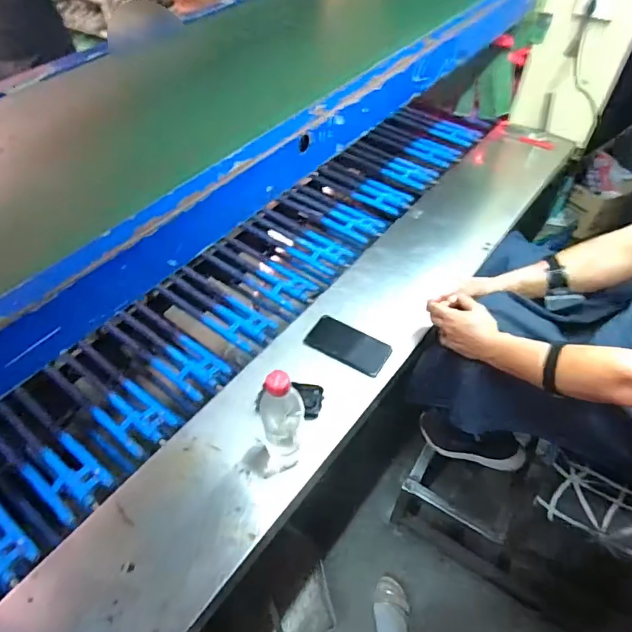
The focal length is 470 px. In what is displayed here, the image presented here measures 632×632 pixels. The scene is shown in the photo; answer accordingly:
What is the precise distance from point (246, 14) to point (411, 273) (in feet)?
2.75

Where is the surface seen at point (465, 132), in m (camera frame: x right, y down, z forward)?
(0.465, -0.568, 1.471)

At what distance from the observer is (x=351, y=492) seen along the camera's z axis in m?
1.36

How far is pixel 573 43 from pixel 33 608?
1.59 metres

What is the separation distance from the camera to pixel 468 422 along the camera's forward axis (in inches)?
34.70

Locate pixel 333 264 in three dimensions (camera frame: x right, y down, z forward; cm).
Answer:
(4.2, -12.3, 111.9)

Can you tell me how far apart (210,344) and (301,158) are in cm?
93.0

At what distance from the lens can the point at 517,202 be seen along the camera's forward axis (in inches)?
57.66

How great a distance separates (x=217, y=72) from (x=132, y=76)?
269mm

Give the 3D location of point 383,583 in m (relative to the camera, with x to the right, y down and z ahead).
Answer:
(0.176, 0.694, 1.227)

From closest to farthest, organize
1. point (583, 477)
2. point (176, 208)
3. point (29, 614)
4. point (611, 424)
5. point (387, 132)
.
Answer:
1. point (176, 208)
2. point (29, 614)
3. point (611, 424)
4. point (583, 477)
5. point (387, 132)

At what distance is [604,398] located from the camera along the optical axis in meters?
0.66

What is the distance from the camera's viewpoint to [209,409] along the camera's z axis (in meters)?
0.81

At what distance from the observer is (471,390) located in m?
0.85

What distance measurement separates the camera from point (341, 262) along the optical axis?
1.12 m

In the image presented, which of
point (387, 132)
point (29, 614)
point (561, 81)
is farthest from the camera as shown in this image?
point (387, 132)

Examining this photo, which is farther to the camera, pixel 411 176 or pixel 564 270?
pixel 411 176

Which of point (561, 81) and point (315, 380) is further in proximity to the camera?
point (561, 81)

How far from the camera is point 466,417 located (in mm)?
878

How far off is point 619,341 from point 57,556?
940 millimetres

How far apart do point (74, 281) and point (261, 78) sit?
1116 millimetres

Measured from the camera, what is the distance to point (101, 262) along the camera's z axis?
0.50m

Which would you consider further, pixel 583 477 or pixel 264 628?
pixel 264 628
